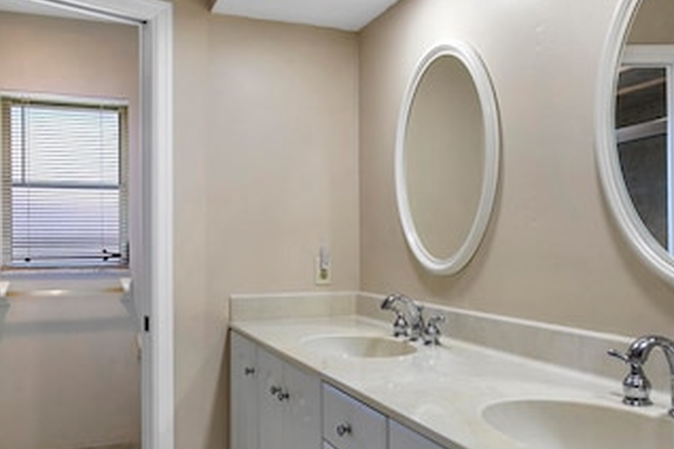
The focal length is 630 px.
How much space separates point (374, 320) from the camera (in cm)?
250

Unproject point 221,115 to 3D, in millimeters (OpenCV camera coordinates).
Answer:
(-452, -425, 2468)

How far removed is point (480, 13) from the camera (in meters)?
1.91

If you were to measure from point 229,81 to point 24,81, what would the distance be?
1.46 meters

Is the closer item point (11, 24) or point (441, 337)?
point (441, 337)

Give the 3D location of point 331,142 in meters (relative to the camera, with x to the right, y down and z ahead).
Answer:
(-0.02, -0.34, 2.66)

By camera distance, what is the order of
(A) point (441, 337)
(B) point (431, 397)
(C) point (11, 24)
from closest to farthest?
(B) point (431, 397) < (A) point (441, 337) < (C) point (11, 24)

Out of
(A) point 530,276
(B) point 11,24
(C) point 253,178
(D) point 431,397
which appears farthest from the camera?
(B) point 11,24

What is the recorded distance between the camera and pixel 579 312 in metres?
1.53

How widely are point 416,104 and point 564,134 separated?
0.77m

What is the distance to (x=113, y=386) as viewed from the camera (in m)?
3.41

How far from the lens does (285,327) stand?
2355 millimetres

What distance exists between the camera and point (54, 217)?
3.38 metres

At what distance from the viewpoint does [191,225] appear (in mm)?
2391

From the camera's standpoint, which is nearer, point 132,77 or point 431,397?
point 431,397

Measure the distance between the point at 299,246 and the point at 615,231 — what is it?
4.58ft

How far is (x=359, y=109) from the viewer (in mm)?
2700

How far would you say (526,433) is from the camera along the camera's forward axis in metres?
1.26

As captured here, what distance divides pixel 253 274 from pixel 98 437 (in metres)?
1.61

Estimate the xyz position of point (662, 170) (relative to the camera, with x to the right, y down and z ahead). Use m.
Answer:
(0.68, -0.11, 1.33)

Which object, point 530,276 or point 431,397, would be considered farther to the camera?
point 530,276

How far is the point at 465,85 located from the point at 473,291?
0.64 metres

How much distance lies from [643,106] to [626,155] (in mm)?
109
